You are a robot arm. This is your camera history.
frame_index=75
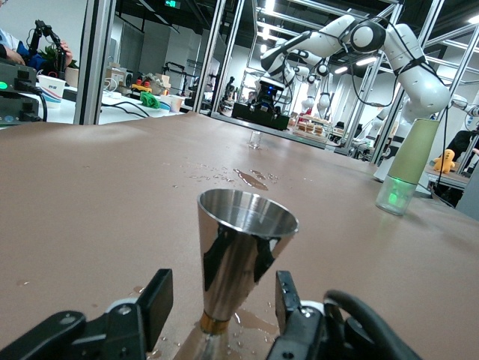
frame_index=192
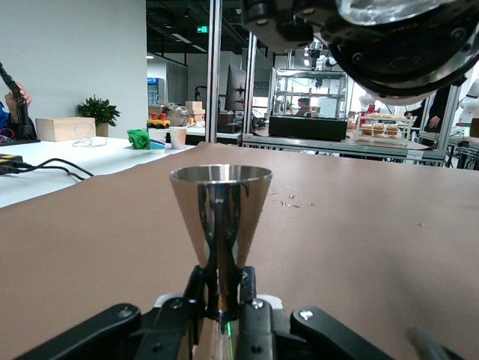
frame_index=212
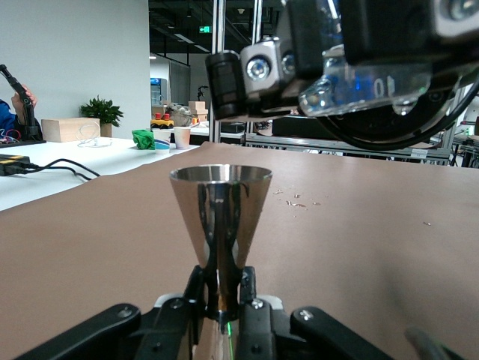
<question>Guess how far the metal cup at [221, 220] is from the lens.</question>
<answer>11.5 cm</answer>
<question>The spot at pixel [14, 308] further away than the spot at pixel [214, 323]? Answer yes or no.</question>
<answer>yes</answer>
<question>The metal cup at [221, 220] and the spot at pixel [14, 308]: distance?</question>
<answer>25.5 cm</answer>
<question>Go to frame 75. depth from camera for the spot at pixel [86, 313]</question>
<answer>19.9 cm</answer>
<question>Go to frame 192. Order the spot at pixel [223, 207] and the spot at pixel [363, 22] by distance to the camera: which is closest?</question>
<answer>the spot at pixel [223, 207]</answer>
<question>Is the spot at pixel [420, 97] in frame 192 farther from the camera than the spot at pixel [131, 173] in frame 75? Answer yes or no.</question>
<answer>no</answer>
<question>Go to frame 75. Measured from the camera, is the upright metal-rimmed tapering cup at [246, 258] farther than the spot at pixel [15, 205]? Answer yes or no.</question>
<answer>no</answer>
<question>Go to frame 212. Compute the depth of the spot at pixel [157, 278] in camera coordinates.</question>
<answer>30.9 cm</answer>
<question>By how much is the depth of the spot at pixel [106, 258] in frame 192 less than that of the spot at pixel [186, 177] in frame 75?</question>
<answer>20.8 cm</answer>
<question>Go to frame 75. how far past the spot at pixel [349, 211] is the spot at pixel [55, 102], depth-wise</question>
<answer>26.5 cm</answer>
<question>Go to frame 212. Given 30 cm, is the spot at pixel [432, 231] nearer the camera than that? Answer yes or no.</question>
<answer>no</answer>
